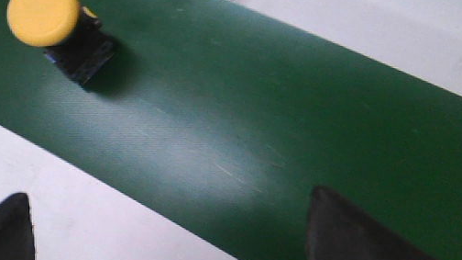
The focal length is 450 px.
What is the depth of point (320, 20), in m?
0.36
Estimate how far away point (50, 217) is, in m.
0.35
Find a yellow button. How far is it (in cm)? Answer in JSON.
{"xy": [44, 6], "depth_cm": 22.6}
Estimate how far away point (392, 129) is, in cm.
27.1
